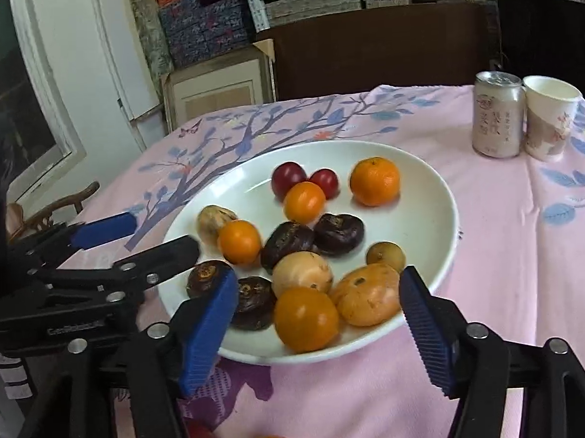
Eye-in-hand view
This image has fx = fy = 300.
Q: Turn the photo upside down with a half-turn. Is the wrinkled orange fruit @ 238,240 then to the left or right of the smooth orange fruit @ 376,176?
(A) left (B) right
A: B
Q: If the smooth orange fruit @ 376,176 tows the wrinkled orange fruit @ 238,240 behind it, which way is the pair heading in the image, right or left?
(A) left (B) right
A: B
